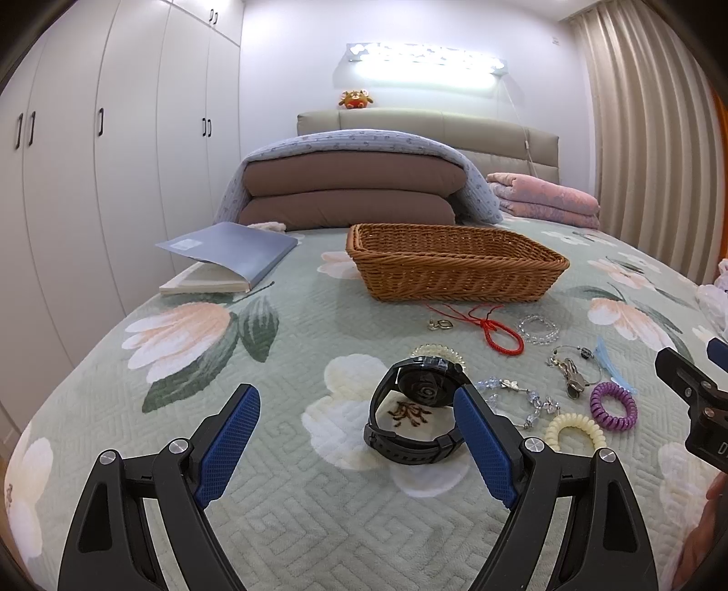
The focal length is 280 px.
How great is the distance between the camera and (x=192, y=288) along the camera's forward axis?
380mm

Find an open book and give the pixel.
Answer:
(228, 259)

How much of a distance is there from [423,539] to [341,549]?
41mm

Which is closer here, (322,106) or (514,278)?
(514,278)

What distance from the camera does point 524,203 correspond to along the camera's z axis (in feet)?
3.84

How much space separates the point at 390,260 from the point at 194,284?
0.31m

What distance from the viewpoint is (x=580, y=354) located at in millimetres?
218

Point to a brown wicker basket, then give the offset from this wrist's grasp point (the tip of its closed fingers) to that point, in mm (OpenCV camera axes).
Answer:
[455, 268], offset (103, -79, 152)

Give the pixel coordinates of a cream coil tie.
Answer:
[573, 432]

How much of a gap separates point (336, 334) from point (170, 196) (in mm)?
1419

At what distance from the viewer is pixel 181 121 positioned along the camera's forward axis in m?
1.05

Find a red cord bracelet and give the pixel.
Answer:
(501,334)

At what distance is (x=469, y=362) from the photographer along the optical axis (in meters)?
0.23

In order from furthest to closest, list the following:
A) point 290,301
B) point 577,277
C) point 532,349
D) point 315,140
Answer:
point 315,140
point 577,277
point 290,301
point 532,349

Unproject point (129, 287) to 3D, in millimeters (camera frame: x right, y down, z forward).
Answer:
(-995, -101, 922)

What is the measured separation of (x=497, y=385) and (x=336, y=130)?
1.85 metres

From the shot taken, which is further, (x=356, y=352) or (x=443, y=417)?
(x=356, y=352)

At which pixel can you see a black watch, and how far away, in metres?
(417, 409), 0.185 metres

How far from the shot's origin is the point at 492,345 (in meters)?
0.24

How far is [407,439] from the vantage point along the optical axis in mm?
139

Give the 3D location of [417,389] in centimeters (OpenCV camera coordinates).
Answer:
(3.9, 5.2, 17.9)

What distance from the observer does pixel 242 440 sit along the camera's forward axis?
0.09 metres

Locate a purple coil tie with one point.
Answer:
(613, 405)
